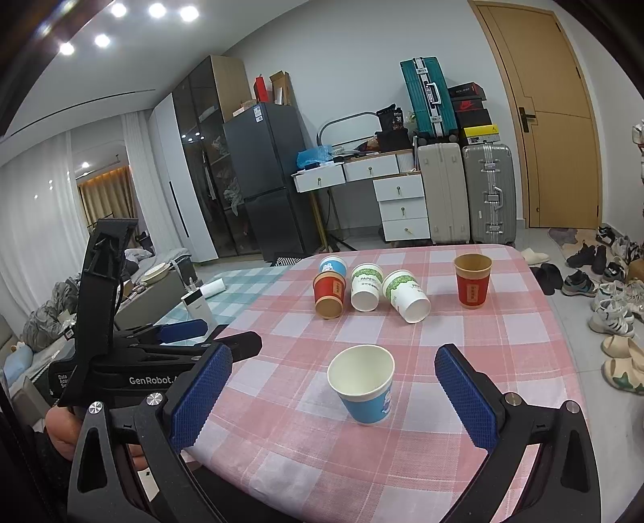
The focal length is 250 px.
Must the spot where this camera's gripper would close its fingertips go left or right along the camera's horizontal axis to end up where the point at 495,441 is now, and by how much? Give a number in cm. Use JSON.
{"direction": "right", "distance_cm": 5.2}

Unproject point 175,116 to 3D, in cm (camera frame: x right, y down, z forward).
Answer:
(-189.0, -195.5, 203.0)

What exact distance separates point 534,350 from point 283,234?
2.124m

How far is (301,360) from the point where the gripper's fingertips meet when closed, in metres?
0.305

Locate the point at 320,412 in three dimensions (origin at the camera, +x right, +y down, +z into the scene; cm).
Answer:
(-1.7, 18.4, 30.4)

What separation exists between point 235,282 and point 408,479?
1.081 meters

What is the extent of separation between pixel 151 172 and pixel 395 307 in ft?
11.670

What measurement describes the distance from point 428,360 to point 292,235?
1.963m

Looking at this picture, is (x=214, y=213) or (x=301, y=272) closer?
(x=301, y=272)

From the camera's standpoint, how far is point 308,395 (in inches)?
13.26

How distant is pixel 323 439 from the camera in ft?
0.863

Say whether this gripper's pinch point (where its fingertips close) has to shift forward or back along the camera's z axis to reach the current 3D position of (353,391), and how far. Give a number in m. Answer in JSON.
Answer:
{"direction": "forward", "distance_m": 0.150}

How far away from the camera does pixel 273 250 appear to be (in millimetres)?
2327

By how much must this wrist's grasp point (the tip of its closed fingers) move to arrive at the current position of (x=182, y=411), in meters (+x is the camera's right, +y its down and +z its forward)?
(-0.055, 0.011, -0.062)

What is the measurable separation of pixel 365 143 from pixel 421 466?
80.11 inches

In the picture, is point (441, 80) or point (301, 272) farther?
point (441, 80)

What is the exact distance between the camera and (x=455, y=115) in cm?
129.4

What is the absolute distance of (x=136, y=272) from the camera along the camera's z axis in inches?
64.34

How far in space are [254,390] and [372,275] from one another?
316 millimetres

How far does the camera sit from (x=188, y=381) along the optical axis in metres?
0.080

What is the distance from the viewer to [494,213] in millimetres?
1377

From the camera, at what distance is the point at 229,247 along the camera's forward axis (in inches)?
107.46

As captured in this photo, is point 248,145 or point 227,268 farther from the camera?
point 227,268

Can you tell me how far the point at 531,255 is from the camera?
1.256 meters

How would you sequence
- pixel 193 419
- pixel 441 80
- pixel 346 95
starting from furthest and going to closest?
pixel 346 95 > pixel 441 80 > pixel 193 419

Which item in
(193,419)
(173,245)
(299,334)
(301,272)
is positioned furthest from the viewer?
(173,245)

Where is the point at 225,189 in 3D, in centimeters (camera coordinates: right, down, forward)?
(-115.6, -96.0, 235.0)
